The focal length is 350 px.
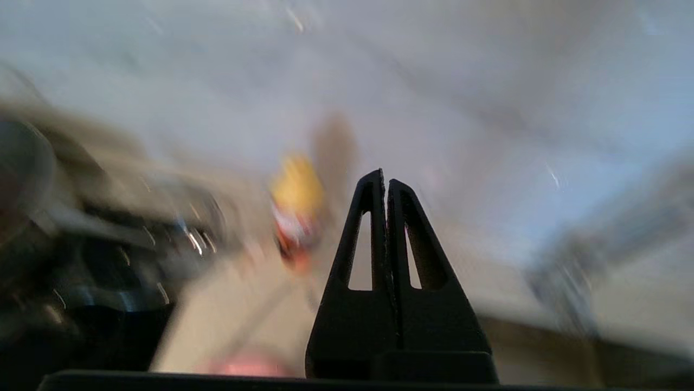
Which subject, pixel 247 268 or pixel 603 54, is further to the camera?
pixel 247 268

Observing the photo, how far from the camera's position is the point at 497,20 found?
315 mm

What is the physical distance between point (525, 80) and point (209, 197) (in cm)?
48.8

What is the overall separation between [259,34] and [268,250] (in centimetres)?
31.4

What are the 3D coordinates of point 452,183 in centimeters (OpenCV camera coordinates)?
(14.9, -2.4, 50.4)

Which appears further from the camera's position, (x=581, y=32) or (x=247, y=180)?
(x=247, y=180)

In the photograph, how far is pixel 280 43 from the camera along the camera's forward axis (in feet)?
1.201

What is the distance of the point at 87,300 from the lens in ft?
1.510

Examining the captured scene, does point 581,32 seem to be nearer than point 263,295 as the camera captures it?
Yes

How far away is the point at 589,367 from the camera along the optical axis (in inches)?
26.78

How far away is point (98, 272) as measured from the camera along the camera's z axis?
1.514 ft

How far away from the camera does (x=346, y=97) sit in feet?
1.356

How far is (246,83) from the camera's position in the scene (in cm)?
41.9

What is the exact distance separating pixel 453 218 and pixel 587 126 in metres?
0.234

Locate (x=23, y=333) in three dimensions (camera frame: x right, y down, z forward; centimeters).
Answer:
(-40.9, 16.8, 43.6)

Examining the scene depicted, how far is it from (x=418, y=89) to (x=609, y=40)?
6.90 inches

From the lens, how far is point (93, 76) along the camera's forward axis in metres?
0.439

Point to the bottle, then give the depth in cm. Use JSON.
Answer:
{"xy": [296, 209], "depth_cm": 37.8}
